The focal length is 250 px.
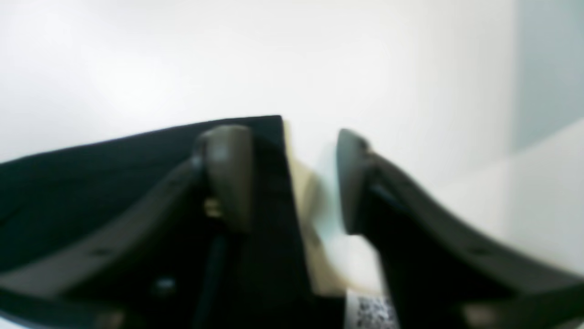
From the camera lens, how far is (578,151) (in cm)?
11.3

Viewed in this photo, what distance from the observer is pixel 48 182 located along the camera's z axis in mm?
104

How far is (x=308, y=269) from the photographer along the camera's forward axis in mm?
103

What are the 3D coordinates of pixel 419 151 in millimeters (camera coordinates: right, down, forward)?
(56, -6, 111)

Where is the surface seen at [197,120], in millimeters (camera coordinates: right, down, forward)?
(-43, -20, 112)

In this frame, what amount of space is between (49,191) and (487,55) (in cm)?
19.9

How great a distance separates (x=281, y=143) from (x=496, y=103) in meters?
0.10

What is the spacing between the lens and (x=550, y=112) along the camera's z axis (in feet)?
0.37

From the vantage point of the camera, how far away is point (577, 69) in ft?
0.37

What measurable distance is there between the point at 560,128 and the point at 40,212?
232 mm

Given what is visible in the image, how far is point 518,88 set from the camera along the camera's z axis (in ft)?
0.37

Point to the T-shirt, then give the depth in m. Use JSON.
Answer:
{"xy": [91, 183], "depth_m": 0.105}

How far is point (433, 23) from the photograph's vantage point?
11.1 centimetres

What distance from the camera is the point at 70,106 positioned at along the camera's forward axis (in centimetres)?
11.0
